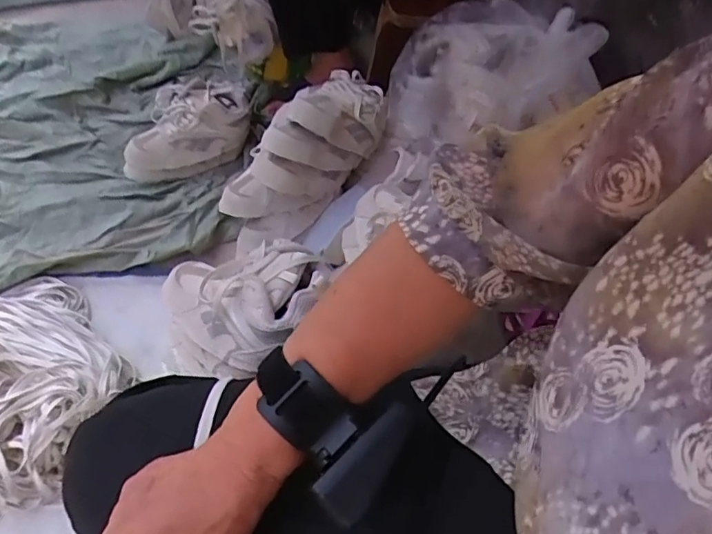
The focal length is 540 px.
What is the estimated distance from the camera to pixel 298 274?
56.7 centimetres

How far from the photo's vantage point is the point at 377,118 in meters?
0.91

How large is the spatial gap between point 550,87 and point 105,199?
2.635 ft

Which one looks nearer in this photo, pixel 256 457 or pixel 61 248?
pixel 256 457

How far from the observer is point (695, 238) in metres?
0.20

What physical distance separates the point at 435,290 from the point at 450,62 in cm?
80.3

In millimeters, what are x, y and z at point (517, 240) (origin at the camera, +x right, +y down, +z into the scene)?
(78, -13, 260)

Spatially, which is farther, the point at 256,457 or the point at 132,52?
the point at 132,52

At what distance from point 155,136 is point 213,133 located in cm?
10.8

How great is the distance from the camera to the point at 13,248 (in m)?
0.89

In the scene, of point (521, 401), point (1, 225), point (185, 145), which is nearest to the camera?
point (521, 401)

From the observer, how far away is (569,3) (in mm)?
1056

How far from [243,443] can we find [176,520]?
50 mm

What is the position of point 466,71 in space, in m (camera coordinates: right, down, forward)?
(0.197, -0.350, 0.971)

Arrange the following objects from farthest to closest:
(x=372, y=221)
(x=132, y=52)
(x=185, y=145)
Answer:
(x=132, y=52) > (x=185, y=145) > (x=372, y=221)

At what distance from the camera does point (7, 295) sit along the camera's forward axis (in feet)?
2.77

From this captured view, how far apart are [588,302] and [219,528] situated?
215 millimetres

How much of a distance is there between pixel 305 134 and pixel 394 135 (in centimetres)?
24.9

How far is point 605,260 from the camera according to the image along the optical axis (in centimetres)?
23.1

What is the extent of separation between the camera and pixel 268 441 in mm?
288

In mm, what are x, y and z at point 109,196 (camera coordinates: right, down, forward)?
(-446, -127, 982)

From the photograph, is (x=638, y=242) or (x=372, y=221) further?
(x=372, y=221)

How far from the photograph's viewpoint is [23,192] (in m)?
0.99
